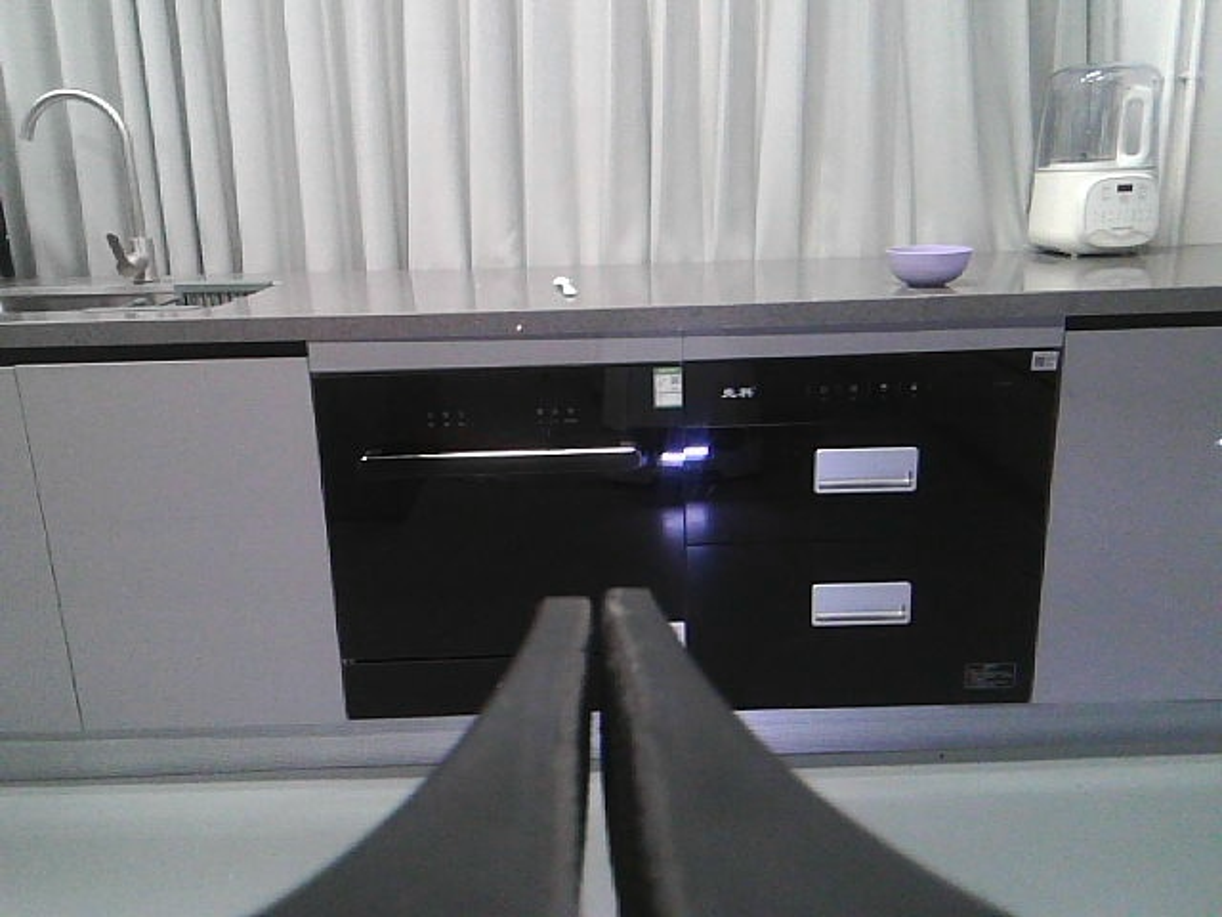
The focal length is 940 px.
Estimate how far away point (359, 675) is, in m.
1.61
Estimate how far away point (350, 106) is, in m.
2.01
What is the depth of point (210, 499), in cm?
152.0
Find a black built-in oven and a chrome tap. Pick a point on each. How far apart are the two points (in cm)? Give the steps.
Black built-in oven: pixel (833, 514), depth: about 153.7 cm
Chrome tap: pixel (134, 258), depth: about 187.9 cm
Gap in the image plane: about 137.7 cm
Depth gap = 187.9 - 153.7 = 34.2 cm
Total distance = sqrt(gap in the image plane^2 + depth gap^2) = sqrt(137.7^2 + 34.2^2) = 141.9 cm
